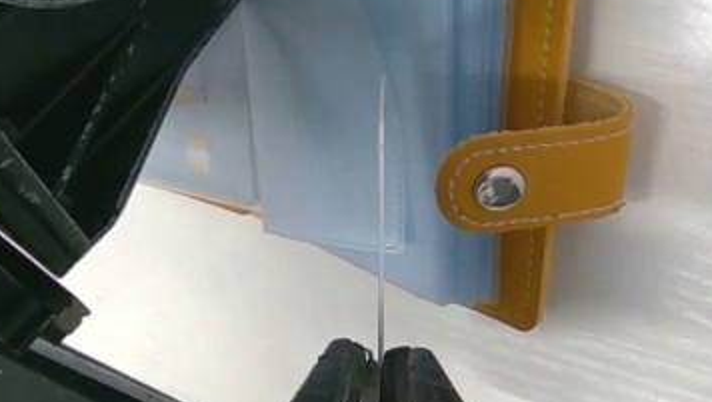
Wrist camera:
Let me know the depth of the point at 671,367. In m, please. It's about 0.193 m away.
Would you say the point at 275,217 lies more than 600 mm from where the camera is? No.
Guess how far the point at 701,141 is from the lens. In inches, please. Its depth is about 6.7 in.
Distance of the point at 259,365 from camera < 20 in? Yes.
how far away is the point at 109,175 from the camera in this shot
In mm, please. Roughly 198 mm from the viewpoint.
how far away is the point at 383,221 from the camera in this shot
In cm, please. Looks like 21.0 cm.
